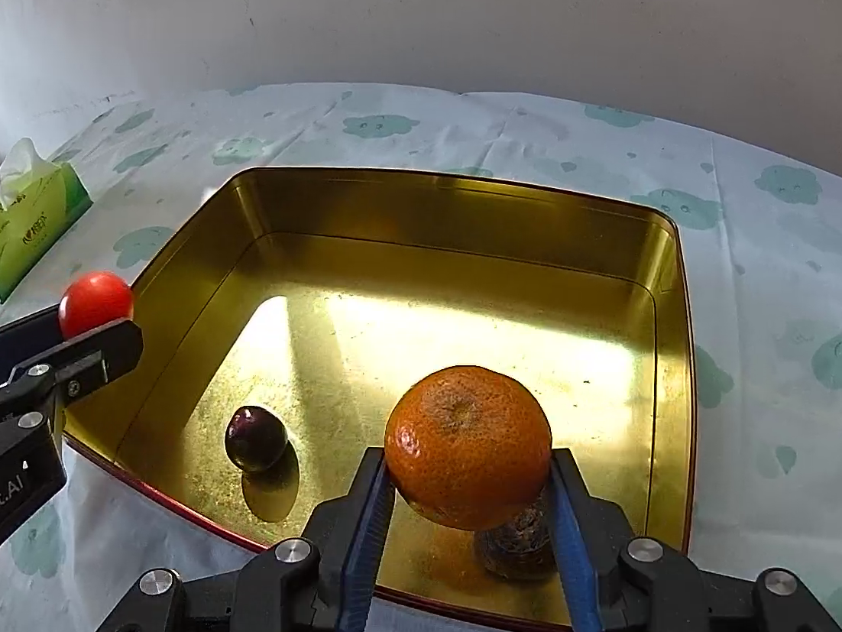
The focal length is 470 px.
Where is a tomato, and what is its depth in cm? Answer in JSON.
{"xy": [95, 293], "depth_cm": 12.5}
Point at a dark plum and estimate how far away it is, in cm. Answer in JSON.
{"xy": [257, 439], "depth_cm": 16.5}
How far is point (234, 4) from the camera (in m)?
0.499
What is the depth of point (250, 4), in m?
0.494
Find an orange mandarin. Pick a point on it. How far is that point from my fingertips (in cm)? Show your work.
Where the fingertips would meet: pixel (472, 470), depth: about 12.9 cm
Orange mandarin: pixel (466, 445), depth: about 10.1 cm
Ahead = object depth - fingertip depth = 10.1 - 12.9 = -2.8 cm
Right of the fingertips: about -0.2 cm
Down from the fingertips: about -1.4 cm
Straight-line distance = sqrt(ahead^2 + right^2 + down^2) = sqrt((-2.8)^2 + (-0.2)^2 + (-1.4)^2) = 3.1 cm
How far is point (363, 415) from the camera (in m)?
0.193
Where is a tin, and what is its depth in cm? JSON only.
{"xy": [441, 203], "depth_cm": 22.6}
